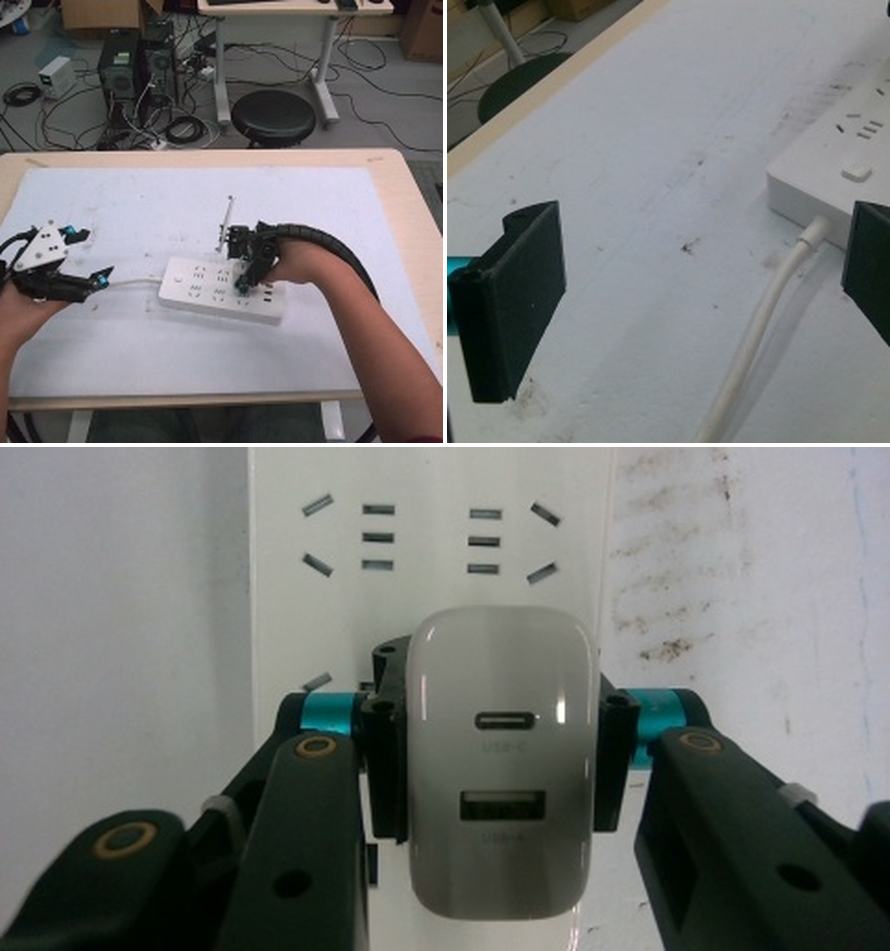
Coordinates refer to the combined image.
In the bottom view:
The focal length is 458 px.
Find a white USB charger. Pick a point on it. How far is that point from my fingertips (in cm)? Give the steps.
Where the fingertips would meet: at (480, 725), depth ≈ 11.2 cm
White USB charger: at (502, 763), depth ≈ 7.8 cm
Ahead = object depth − fingertip depth = 7.8 − 11.2 = -3.4 cm
Right of the fingertips ≈ 0.1 cm
Down from the fingertips ≈ 0.4 cm
Total distance = √(ahead² + right² + down²) = √((-3.4)² + 0.1² + 0.4²) = 3.4 cm
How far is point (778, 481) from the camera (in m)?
0.135
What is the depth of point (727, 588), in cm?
13.9
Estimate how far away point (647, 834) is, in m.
0.078
